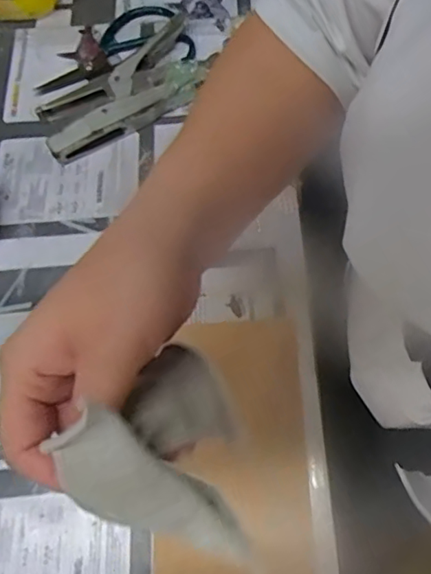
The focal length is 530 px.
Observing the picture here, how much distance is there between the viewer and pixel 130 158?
19.91 inches

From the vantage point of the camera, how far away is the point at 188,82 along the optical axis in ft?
1.625

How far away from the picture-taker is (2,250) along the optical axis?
487mm

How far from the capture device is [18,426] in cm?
21.3

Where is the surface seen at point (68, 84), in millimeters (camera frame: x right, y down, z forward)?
(-141, -206, 533)

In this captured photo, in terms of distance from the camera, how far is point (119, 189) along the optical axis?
49.4 centimetres

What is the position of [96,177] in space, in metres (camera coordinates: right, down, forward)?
(-0.105, -0.106, 0.503)

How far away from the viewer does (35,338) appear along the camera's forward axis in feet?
0.697

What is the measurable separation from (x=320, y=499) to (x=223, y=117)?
0.284 m

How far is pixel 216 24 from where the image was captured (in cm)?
54.8

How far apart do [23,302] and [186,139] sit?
0.894 ft

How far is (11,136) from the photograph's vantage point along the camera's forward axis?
52.5 cm

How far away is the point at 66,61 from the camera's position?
21.51 inches

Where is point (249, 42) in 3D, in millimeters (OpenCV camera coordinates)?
(20, -138, 285)
